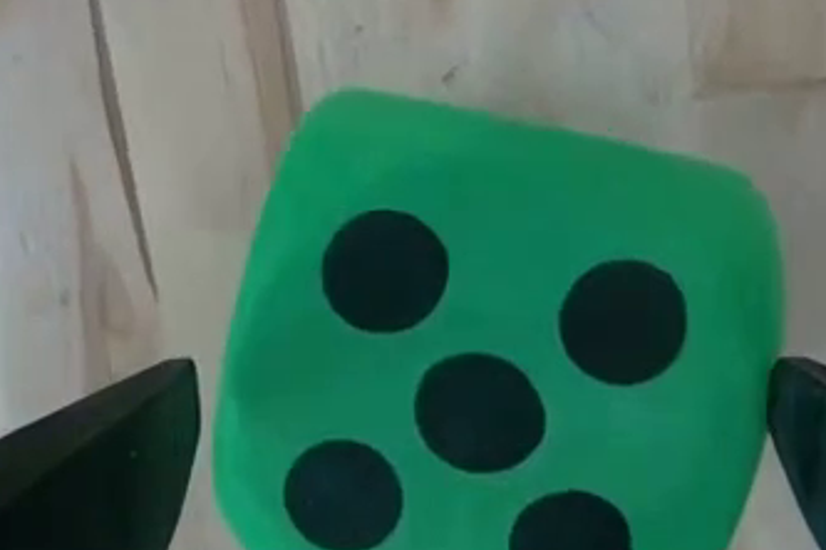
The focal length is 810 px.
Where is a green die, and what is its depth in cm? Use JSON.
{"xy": [497, 412], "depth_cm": 11.0}
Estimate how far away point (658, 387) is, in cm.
10.8
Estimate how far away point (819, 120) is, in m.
0.175
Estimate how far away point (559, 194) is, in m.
0.109
